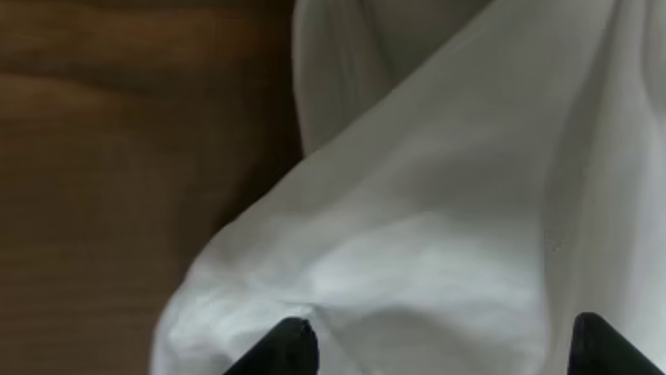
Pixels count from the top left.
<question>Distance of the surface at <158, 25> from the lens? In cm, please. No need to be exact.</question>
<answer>14 centimetres</answer>
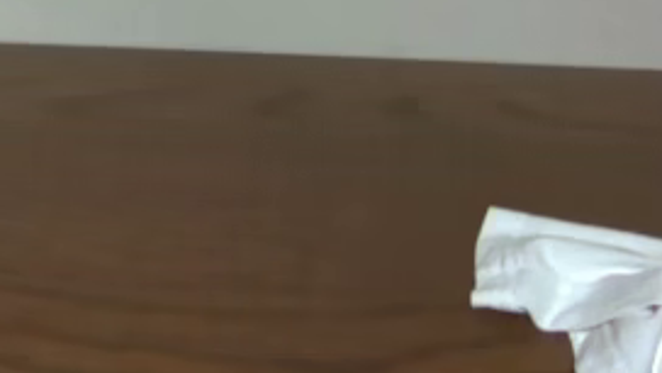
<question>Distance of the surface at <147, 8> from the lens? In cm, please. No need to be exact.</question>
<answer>58 centimetres</answer>
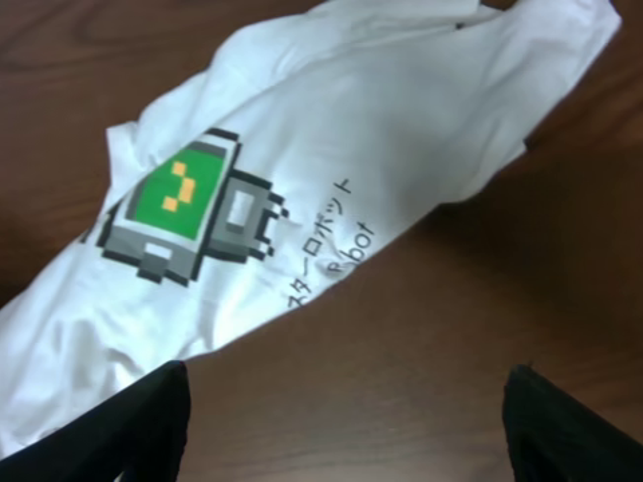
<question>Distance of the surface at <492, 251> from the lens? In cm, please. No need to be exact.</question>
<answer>29 centimetres</answer>
